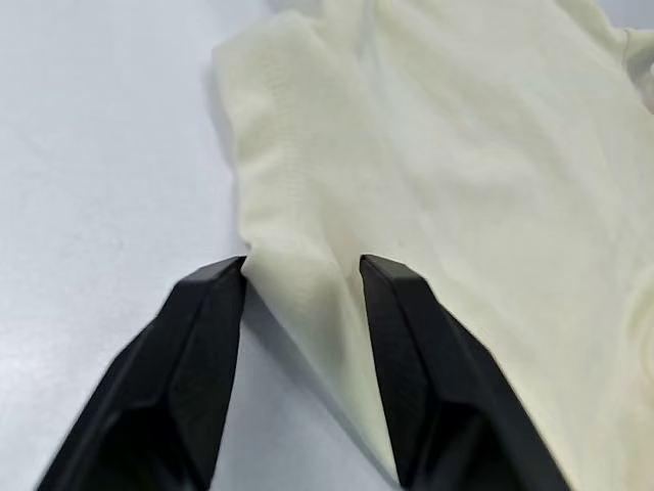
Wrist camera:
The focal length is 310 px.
Input: For this image, is the camera closer to the spot at (x=47, y=226) or not, when compared with the spot at (x=366, y=177)? Return a boolean.
Output: True
Input: At what distance from the camera does the spot at (x=391, y=191) appear? Use cm.
Output: 12.9
Input: From this vantage point, how far off is the spot at (x=354, y=452)? Use cm.
Output: 10.3
Input: What's the range from the camera to the spot at (x=251, y=51)? Use cm.
Output: 10.7
